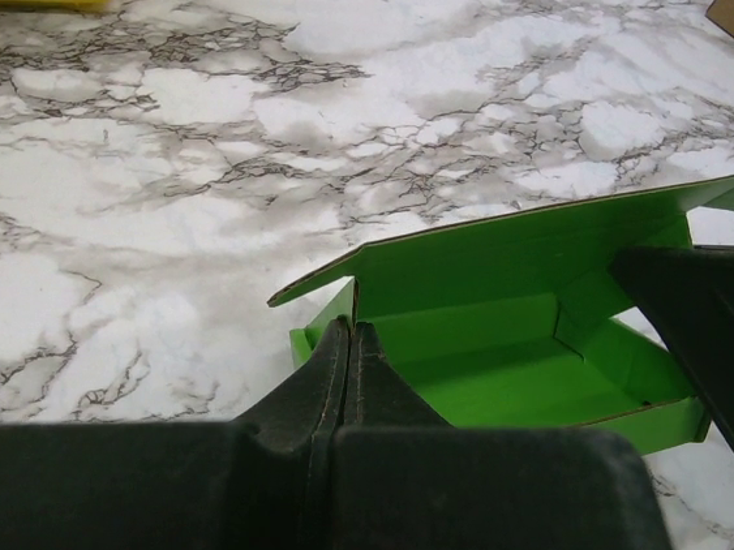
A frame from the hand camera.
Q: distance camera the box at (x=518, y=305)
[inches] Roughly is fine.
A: 9
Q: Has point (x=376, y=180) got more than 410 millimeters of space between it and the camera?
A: No.
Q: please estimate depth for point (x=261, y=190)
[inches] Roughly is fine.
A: 10
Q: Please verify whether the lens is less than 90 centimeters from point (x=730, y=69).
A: Yes.
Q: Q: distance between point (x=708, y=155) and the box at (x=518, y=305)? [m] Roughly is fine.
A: 0.23
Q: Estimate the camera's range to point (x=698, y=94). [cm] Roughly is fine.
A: 38
